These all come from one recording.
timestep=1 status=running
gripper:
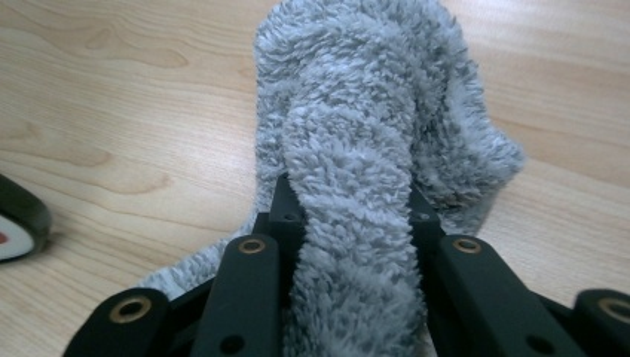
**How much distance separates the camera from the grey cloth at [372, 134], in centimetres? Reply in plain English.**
Somewhere near 7.7 centimeters.

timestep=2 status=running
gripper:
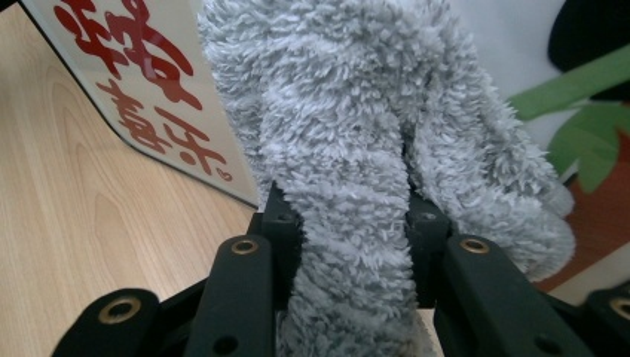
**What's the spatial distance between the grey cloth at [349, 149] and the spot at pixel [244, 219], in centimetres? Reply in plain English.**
About 15.3 centimeters apart.

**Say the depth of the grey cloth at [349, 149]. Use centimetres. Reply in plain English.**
The grey cloth at [349, 149] sits about 7.6 centimeters away.

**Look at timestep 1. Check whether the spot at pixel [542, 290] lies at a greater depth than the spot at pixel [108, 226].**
no

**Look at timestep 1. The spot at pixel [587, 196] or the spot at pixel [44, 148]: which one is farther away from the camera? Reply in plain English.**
The spot at pixel [44, 148] is further away.

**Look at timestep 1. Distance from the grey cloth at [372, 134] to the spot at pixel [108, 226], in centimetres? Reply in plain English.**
Somewhere around 12.2 centimeters.

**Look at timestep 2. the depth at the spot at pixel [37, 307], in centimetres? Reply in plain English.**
About 22.4 centimeters.

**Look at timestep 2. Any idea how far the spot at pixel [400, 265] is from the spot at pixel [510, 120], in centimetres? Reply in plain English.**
Just about 4.3 centimeters.

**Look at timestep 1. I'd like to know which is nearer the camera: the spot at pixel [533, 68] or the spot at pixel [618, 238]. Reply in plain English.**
The spot at pixel [618, 238], I think.

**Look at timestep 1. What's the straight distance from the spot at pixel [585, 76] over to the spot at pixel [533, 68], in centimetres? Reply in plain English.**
It's about 1.9 centimeters.

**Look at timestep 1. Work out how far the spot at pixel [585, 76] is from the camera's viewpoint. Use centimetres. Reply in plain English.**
12.6 centimeters or so.

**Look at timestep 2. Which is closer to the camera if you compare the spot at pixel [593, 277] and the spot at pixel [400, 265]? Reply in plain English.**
The spot at pixel [400, 265] is nearer the lens.

